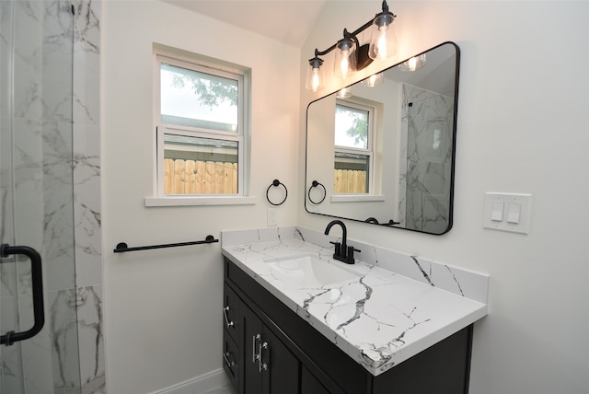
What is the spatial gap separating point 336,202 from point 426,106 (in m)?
0.73

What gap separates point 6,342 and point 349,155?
5.31 ft

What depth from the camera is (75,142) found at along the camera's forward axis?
124 centimetres

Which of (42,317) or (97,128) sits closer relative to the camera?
(42,317)

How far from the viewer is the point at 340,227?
1.59 m

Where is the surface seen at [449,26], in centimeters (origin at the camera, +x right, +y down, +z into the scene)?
(61, -67, 100)

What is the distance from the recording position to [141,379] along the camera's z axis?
1.49 metres

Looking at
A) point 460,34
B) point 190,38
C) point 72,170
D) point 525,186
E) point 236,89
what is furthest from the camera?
point 236,89

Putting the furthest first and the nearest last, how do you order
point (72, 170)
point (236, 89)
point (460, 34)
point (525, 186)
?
point (236, 89) > point (72, 170) > point (460, 34) > point (525, 186)

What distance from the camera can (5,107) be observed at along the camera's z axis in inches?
33.5

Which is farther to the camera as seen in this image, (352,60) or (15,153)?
(352,60)

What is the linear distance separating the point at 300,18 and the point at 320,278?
1652 millimetres

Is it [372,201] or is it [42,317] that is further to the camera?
[372,201]

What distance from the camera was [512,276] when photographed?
85 cm

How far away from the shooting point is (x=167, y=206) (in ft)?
4.88

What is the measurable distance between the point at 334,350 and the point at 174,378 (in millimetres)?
1360

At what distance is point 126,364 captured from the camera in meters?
1.44

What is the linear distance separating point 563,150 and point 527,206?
183 mm

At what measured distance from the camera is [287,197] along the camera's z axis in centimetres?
190

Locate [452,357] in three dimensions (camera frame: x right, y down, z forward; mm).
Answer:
(544, 554, 883)

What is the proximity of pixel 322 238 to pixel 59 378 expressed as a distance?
144 centimetres

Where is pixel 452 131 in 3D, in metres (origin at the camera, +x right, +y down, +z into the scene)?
(0.61, -0.25, 0.99)

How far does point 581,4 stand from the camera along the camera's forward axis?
27.9 inches
